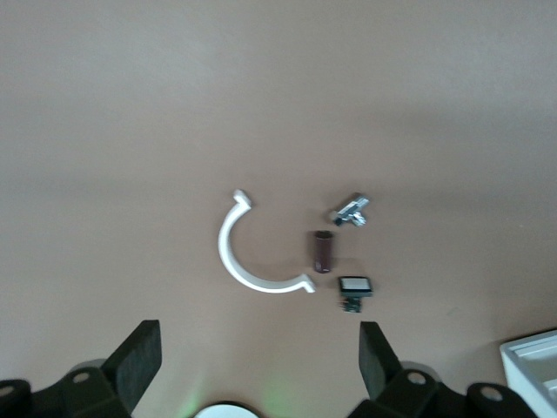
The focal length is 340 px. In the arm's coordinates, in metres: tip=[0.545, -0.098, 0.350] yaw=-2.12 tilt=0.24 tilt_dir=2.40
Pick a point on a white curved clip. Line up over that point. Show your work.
White curved clip: at (302, 282)
Spot straight below the gripper: (284, 179)
Error right in the picture ≈ 0.027 m
Error up in the picture ≈ -0.168 m
Picture right, in the arm's axes = (cos(yaw), sin(yaw)) = (cos(-2.12), sin(-2.12)) = (-0.522, -0.853)
Picture up, in the arm's axes = (-sin(yaw), cos(yaw)) = (0.853, -0.522)
Move = error right · picture right + error up · picture up = 0.027 · (-0.522, -0.853) + (-0.168) · (0.853, -0.522) = (-0.157, 0.065) m
Goal = tip + move = (0.545, -0.098) + (-0.157, 0.065) = (0.388, -0.033) m
Length of the move = √((-0.157)² + 0.065²) = 0.170 m
Already lined up (within 0.02 m)? 0.170 ≥ 0.02, so no
